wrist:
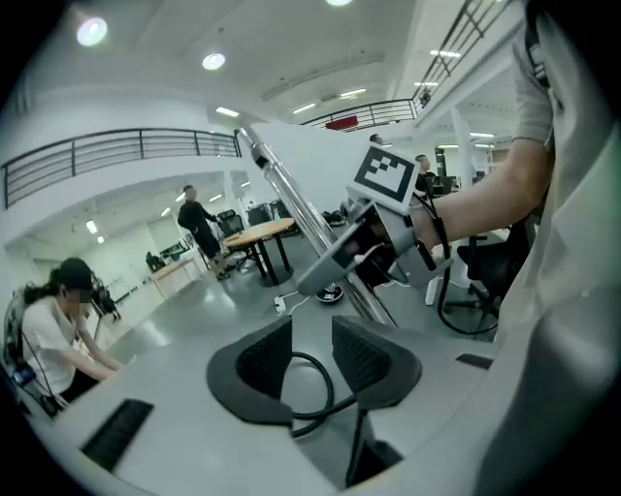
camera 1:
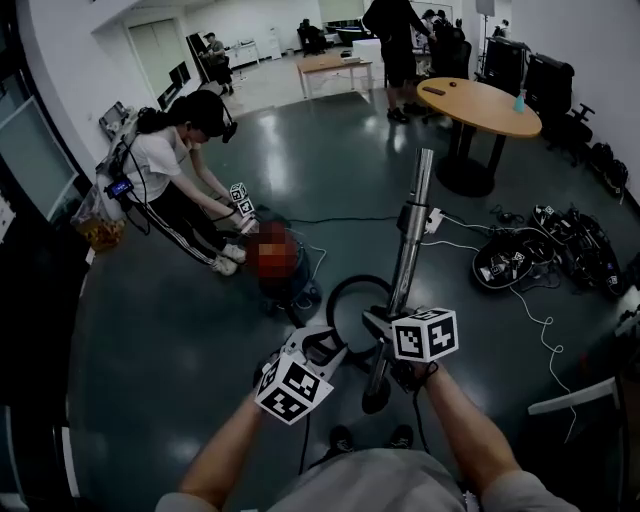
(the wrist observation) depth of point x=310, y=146 364 centimetres
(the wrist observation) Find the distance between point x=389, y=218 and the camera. 13 centimetres
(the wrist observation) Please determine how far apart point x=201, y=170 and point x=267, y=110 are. 525 centimetres
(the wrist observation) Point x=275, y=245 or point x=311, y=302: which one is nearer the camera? point x=311, y=302
